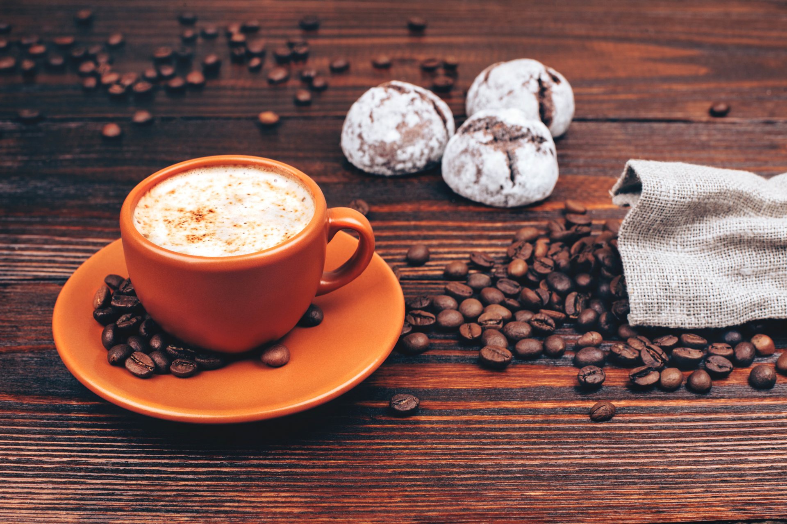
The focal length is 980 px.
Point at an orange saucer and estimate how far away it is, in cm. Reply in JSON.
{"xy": [243, 380], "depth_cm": 39.2}
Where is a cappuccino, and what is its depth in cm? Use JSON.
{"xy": [224, 211], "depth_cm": 41.1}
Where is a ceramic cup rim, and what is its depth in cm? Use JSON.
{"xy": [234, 258], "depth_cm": 37.2}
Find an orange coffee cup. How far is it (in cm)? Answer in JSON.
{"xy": [238, 280], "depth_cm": 37.7}
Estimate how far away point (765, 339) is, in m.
0.454
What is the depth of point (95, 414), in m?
0.415
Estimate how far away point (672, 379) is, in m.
0.432
